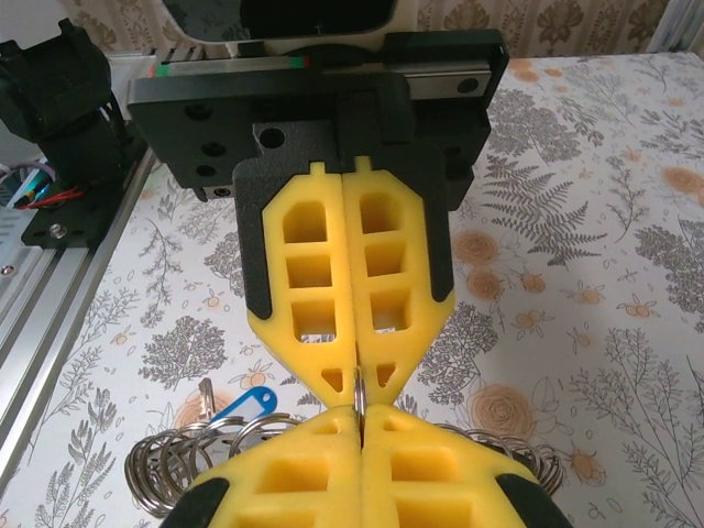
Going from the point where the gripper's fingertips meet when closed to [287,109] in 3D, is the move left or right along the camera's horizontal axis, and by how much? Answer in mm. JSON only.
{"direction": "left", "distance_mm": 19}

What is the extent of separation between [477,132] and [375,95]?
41 millimetres

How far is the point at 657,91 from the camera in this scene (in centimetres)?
53.5

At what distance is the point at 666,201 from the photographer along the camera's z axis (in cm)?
40.4

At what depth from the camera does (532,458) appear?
10.21 inches

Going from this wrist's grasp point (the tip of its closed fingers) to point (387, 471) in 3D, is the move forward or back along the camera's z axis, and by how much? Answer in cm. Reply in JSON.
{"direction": "back", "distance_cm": 2.8}

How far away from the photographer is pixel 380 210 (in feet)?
0.360

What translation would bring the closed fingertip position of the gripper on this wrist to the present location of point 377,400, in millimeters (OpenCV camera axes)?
(4, -3, 9)

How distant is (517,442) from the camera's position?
26.0cm

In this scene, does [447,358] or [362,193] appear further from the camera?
[447,358]

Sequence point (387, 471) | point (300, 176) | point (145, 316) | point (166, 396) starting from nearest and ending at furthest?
point (387, 471)
point (300, 176)
point (166, 396)
point (145, 316)

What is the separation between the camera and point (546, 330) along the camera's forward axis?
31.8 centimetres

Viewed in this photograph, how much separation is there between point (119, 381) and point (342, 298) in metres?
0.269

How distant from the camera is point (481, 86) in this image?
12.5 cm

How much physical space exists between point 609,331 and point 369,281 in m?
0.286

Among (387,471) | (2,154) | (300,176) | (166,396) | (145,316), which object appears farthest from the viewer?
(2,154)

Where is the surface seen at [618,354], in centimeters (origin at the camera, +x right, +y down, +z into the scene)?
(18.8, 6.5, 30.4)

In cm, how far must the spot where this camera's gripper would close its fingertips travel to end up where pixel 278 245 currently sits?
4.5

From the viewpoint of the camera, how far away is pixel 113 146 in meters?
0.423

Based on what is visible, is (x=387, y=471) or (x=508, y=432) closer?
(x=387, y=471)

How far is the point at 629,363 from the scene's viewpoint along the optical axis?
29.9 centimetres

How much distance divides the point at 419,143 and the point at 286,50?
0.045 meters

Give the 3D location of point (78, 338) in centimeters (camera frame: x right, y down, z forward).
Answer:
(-21.2, 5.7, 32.6)

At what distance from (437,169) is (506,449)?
21.7 cm

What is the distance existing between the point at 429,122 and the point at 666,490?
262 mm

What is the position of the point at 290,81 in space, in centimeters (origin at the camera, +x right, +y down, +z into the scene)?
(-1.6, -4.6, 10.8)

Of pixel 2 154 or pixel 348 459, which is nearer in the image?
pixel 348 459
